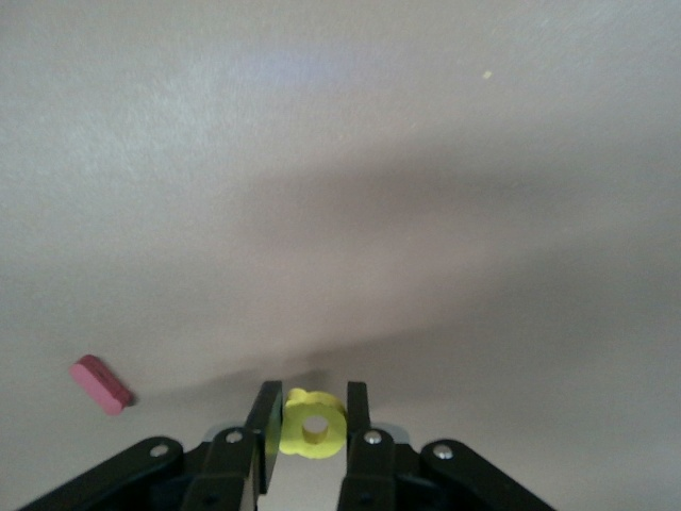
Operator: From the viewpoint of this shot, is the surface at x=221, y=480 under 19 cm away?
Robot: Yes
Operator: Looking at this photo, is the surface at x=343, y=466 or the surface at x=580, y=75 farther from where the picture was taken?
Robot: surface at x=343, y=466
Operator: Is the camera more than 38 cm away from the surface at x=634, y=95?
Robot: No
Operator: What's the distance to the surface at x=299, y=335 from the camera position (centimeters)? No need to be exact. Digits only.
Robot: 18
Operator: From the camera, how far is the surface at x=171, y=293 (centimeters)? No need to be exact. Digits only.
Robot: 17
Operator: Find the distance between the surface at x=68, y=367 and the camera. Give it in centimeters. No need to be exact. Digits only.
Robot: 18
